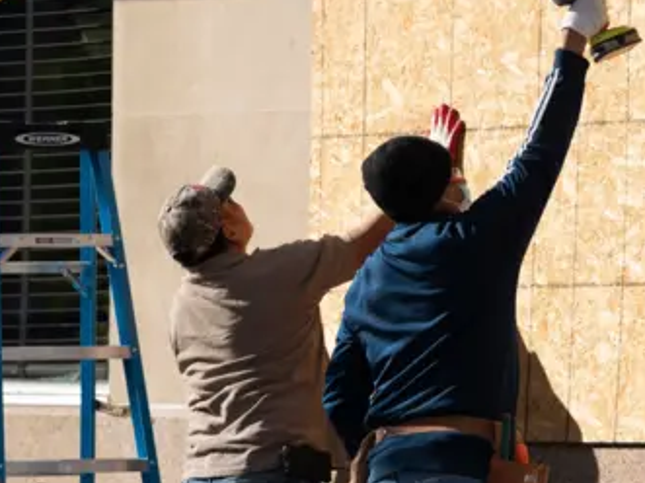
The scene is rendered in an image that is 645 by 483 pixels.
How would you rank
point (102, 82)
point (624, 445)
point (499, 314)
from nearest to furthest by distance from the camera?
1. point (499, 314)
2. point (624, 445)
3. point (102, 82)

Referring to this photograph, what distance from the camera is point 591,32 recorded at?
1306cm

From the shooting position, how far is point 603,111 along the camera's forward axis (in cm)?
1483

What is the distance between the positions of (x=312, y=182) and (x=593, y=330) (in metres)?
1.72

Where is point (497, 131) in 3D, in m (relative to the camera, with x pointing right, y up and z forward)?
(0.66, 0.41, 15.33)

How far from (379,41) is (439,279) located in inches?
167

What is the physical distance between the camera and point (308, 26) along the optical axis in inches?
643

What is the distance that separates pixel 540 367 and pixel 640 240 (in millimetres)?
735

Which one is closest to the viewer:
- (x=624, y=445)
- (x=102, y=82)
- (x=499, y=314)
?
(x=499, y=314)

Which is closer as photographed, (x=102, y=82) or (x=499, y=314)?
(x=499, y=314)

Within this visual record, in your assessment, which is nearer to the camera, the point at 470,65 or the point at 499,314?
the point at 499,314

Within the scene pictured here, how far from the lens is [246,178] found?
54.2ft

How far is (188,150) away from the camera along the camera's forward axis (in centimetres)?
1688

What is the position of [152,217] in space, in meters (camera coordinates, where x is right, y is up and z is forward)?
(-0.71, 0.10, 17.08)

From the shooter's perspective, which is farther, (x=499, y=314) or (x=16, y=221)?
(x=16, y=221)

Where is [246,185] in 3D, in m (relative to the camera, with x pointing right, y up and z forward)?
(-0.31, 0.22, 16.50)

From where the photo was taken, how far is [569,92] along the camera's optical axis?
1243cm

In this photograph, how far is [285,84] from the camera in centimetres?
1644

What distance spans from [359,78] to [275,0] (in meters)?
0.70

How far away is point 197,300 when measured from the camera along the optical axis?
44.3ft

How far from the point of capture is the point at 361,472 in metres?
11.9

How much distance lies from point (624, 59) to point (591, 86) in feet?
0.70

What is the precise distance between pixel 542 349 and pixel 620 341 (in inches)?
17.6
